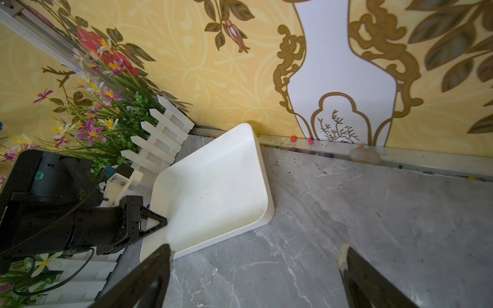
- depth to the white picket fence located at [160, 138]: 444 mm.
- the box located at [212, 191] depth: 358 mm.
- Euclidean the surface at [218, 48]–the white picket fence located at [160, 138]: 289 mm.
